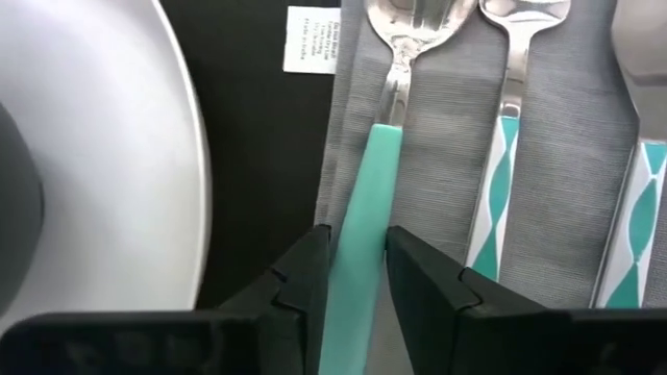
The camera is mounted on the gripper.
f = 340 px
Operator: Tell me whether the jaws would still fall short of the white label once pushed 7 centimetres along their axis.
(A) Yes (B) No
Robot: B
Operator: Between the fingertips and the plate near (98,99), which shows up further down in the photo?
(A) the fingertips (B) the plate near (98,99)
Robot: A
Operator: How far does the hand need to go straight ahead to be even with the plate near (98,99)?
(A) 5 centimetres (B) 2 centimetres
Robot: A
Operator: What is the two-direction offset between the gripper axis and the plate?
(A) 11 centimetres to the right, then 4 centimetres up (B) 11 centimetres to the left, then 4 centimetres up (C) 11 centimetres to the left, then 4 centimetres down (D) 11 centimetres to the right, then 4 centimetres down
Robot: B
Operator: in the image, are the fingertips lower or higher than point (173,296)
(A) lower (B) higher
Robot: B
